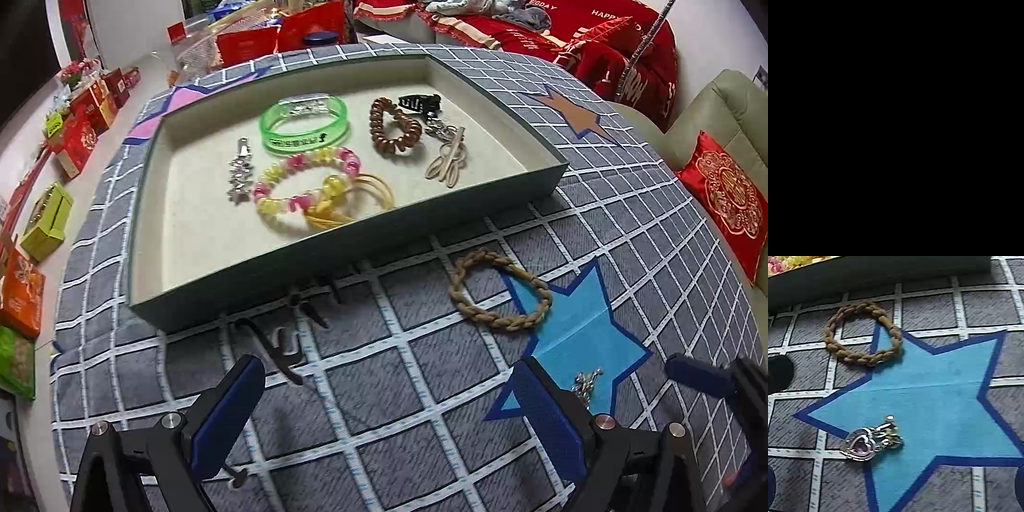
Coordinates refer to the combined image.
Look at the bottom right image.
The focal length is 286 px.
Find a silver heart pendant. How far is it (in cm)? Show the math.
Location: (871, 441)
Edge pixels: (842, 454), (897, 430)
Size in the image = sqrt((897 - 842)^2 + (454 - 430)^2) = 60 px
True size ≈ 3.3 cm
Distance = focal length * true size / size in the image = 286 * 3.3 / 60 = 15.7 cm
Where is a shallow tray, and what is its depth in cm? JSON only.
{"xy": [855, 267], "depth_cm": 19.6}
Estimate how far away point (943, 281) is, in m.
0.203
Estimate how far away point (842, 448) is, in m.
0.153
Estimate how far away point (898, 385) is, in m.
0.166
